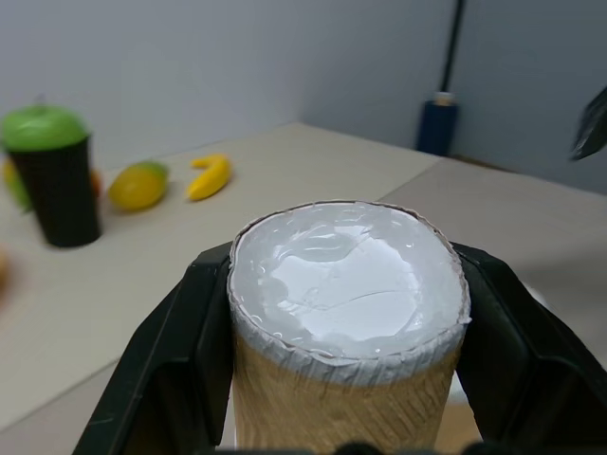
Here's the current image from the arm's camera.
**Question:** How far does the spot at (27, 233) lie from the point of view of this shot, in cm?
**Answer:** 43.9 cm.

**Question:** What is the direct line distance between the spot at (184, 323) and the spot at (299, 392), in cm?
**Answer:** 2.4 cm.

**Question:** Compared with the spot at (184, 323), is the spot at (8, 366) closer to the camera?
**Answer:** No.

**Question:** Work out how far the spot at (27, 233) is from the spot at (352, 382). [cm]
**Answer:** 50.5 cm.

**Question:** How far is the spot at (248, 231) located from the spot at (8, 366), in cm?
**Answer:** 29.2 cm.

